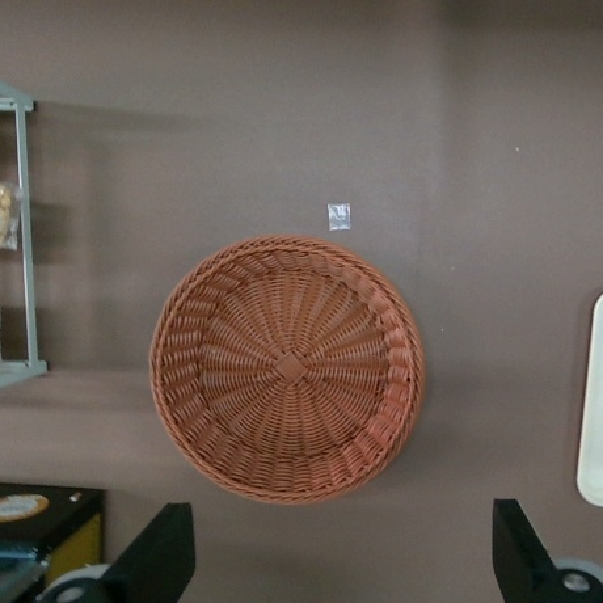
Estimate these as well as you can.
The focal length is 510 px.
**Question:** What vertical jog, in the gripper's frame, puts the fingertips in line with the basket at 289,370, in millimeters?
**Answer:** down 73mm

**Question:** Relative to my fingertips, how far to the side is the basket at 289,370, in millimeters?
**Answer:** left 88mm

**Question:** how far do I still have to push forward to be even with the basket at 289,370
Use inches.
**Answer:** ~16.4in

